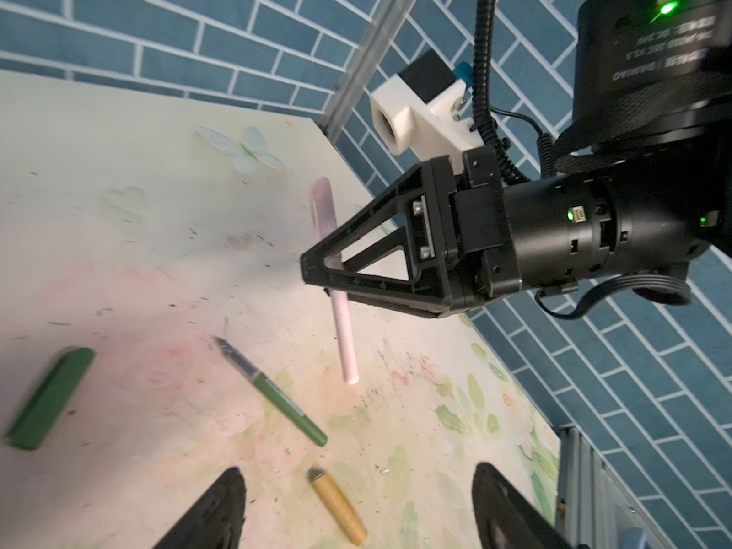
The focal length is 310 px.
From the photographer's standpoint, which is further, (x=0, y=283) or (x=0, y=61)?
(x=0, y=61)

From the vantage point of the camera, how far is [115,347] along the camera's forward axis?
0.696ft

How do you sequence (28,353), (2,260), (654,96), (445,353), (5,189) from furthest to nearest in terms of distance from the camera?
(445,353) > (5,189) > (2,260) > (28,353) > (654,96)

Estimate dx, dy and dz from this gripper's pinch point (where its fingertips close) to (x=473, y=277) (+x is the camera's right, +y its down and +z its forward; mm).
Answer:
(53, -56, 56)

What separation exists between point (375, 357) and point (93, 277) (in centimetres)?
27.0

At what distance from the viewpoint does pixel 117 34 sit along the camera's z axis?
0.33 meters

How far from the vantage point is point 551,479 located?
0.43 meters

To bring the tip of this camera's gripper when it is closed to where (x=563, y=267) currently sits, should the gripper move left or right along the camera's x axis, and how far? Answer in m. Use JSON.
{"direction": "right", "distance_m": 0.095}

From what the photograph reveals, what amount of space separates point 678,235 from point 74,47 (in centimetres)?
49.9

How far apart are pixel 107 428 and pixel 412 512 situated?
258mm

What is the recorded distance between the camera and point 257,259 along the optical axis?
1.099 ft

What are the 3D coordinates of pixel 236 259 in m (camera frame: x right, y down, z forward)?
(-0.136, -0.013, 0.320)

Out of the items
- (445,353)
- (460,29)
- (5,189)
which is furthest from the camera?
(460,29)

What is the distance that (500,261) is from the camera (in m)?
0.13

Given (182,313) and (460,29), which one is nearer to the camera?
(182,313)

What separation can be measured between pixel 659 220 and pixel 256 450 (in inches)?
10.80

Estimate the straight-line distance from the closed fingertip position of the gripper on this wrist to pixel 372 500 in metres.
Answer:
0.21

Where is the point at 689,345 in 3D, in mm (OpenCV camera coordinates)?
(465, 96, 452)

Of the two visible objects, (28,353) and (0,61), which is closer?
(28,353)

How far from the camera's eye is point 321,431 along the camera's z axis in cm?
26.1

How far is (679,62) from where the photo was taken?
0.12 metres

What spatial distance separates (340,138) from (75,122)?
1.501ft

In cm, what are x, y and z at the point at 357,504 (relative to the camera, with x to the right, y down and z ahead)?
(-0.8, 18.5, 25.1)

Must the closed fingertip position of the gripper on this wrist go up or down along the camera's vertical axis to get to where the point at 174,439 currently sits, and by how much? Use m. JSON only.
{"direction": "down", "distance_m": 0.049}

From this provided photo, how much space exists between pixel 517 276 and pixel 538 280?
31 millimetres

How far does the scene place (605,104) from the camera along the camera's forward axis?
0.455 feet

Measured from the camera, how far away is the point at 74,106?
30.8cm
